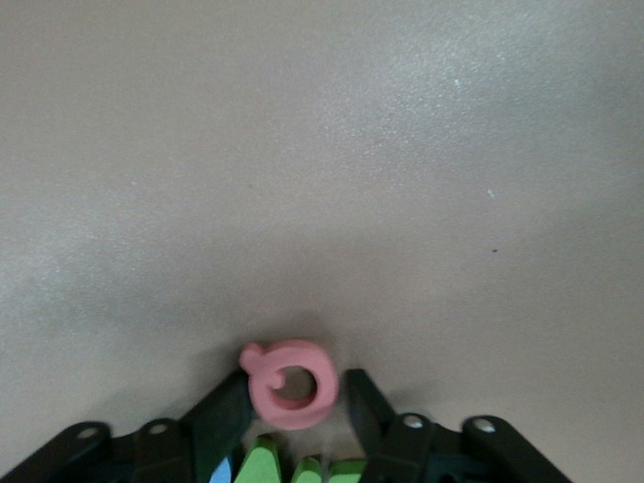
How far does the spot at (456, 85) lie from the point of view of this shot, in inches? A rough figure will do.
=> 5 inches
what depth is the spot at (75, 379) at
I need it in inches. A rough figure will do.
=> 6 inches
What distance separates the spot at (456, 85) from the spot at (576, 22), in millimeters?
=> 48 millimeters
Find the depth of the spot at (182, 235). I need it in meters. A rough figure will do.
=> 0.14 meters
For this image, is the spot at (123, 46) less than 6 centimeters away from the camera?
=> no
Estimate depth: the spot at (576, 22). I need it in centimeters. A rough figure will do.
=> 14 centimeters
